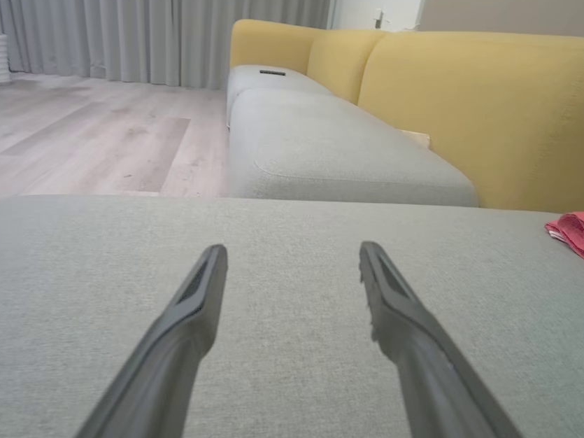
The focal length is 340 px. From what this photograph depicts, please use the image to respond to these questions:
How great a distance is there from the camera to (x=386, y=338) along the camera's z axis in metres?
0.083

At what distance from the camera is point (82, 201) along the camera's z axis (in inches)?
16.86

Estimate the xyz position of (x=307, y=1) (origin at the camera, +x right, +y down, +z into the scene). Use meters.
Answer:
(0.153, -2.195, 3.421)

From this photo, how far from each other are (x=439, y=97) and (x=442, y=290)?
0.901 m

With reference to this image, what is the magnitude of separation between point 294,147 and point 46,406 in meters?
0.669

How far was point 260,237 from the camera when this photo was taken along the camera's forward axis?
0.377 m

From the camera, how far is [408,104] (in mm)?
1229

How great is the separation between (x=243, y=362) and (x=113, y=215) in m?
0.261

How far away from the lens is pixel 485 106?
850 millimetres

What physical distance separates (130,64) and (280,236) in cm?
376.0

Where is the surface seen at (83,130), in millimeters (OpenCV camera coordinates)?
(-1143, -487, 1851)

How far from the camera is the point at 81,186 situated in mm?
1262

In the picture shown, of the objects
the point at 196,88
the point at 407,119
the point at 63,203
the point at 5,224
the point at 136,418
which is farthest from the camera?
the point at 196,88

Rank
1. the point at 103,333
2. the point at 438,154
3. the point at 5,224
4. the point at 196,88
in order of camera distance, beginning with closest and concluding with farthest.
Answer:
the point at 103,333 < the point at 5,224 < the point at 438,154 < the point at 196,88

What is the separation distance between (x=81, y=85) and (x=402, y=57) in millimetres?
2887

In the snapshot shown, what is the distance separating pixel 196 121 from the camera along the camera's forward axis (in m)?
2.333

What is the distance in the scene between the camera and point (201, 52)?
11.411 ft

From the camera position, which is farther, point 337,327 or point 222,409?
point 337,327

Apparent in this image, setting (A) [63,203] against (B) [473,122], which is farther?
(B) [473,122]

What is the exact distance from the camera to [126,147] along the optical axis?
66.76 inches

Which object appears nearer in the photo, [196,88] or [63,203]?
[63,203]

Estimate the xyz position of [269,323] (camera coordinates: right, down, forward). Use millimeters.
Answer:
(-18, 82, 267)

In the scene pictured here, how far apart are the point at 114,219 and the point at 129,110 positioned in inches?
91.73
